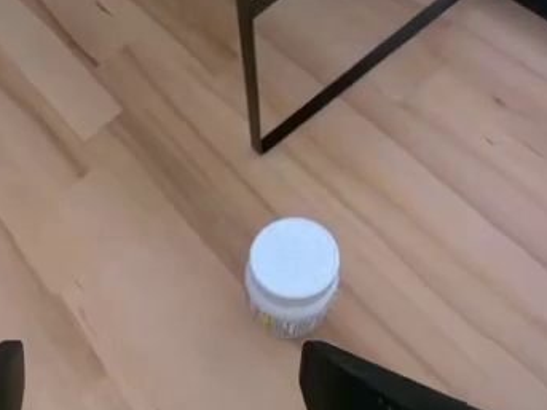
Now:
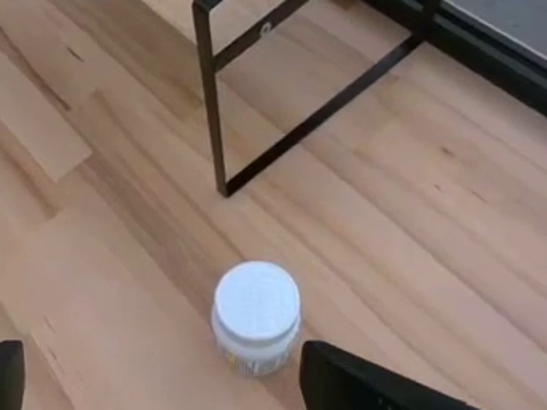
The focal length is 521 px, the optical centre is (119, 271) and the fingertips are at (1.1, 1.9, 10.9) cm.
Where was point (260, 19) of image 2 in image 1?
out of view
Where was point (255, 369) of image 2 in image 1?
[290, 330]
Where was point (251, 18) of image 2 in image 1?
out of view
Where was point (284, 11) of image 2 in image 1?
out of view
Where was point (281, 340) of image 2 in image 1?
[318, 300]
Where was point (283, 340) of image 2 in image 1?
[320, 300]
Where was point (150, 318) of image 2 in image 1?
[181, 277]
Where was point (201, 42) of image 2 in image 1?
out of view
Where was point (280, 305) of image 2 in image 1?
[318, 263]
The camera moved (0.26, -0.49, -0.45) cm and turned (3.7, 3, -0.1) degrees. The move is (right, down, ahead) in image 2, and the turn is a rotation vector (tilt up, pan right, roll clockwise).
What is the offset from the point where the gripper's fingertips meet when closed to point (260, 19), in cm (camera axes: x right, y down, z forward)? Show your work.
Match in image 1: out of view, so can't triangulate
Depth by eye ≈ 26.1 cm
Right of the camera ≈ 7.2 cm
Down from the camera ≈ -12.7 cm
Offset = (right, down, depth) - fingertips = (7.2, -12.7, 26.1) - (1.1, 1.9, 10.9) = (6.1, -14.6, 15.2) cm
Would closing now pinch that exact spot? no
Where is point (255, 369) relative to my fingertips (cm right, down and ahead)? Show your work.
Match in image 1: (290, 330)
Lens distortion: small
Without the rotation = (290, 330) rotated by (-3.7, -3, 0.1) degrees = (262, 363)
Shift in x = 262 - 255 = 7 px, too small to triangulate
Depth by eye ≈ 32.7 cm
Right of the camera = (x - centre x) * depth / focal length = (255 - 119) * 32.7 / 521 = 8.5 cm
Down from the camera = (y - centre y) * depth / focal length = (369 - 271) * 32.7 / 521 = 6.2 cm
Offset = (right, down, depth) - fingertips = (8.5, 6.2, 32.7) - (1.1, 1.9, 10.9) = (7.4, 4.3, 21.8) cm
Would closing now pinch that exact spot? no
